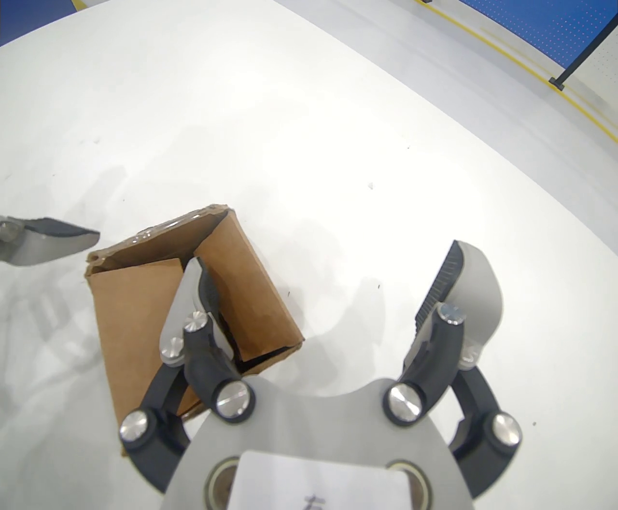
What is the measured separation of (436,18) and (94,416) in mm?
3156

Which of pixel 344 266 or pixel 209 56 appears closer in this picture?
pixel 344 266

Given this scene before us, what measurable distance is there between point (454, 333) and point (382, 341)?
0.128 metres

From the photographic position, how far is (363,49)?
5.156 ft

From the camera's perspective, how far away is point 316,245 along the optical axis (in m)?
0.211

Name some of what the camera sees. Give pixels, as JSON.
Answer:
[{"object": "carton", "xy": [131, 309]}]

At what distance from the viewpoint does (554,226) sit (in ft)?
0.892

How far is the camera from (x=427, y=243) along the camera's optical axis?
0.232 meters

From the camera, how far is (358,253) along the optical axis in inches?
8.47

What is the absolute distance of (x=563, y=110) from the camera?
5.644ft

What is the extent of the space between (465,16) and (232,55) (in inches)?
119.86

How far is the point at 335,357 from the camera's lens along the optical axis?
178mm

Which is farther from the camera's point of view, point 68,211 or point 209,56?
point 209,56

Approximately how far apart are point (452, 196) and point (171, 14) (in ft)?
1.578

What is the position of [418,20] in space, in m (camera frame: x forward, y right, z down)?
(1.925, 0.894, -1.973)

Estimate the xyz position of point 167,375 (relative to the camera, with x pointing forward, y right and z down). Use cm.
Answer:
(7.7, -5.2, 4.5)

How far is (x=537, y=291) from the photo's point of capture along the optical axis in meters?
0.232
